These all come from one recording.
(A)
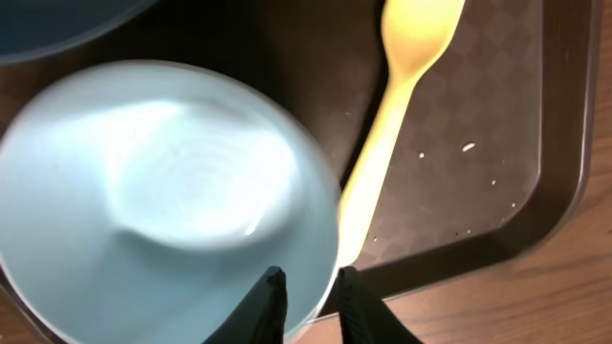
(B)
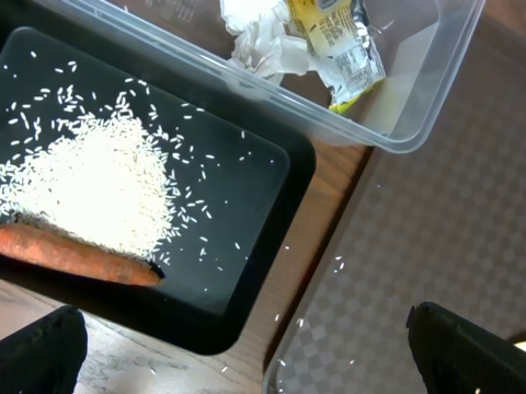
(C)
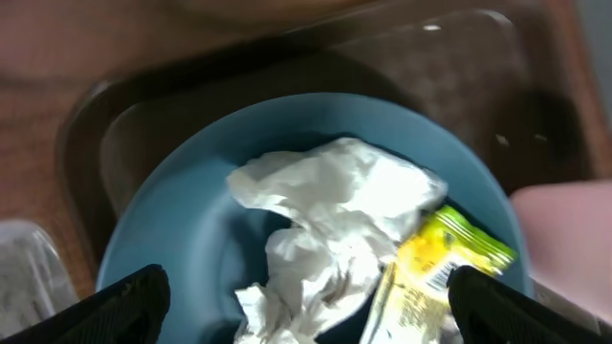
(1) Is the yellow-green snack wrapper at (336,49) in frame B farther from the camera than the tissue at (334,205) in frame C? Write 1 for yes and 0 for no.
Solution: 1
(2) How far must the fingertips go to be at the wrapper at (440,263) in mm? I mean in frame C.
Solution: 96 mm
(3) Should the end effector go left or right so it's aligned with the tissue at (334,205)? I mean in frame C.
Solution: right
